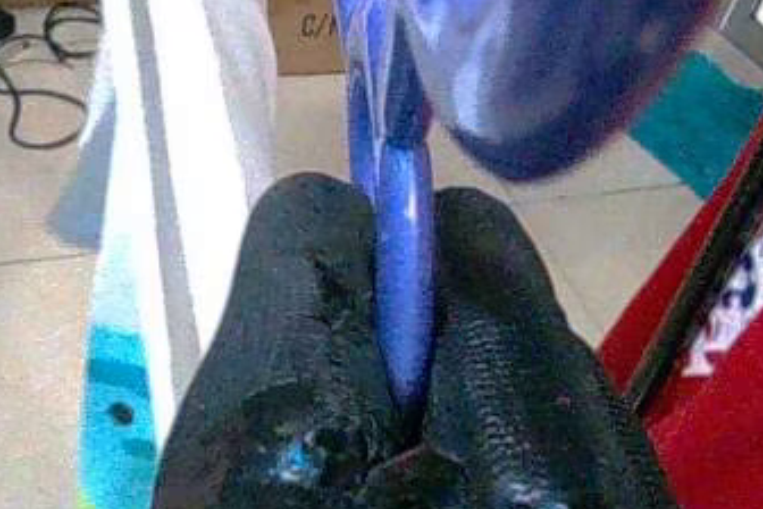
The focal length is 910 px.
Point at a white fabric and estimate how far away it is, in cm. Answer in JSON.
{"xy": [185, 73], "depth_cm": 14.7}
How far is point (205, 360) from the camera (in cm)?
6.8
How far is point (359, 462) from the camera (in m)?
0.06
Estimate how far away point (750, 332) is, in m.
0.37
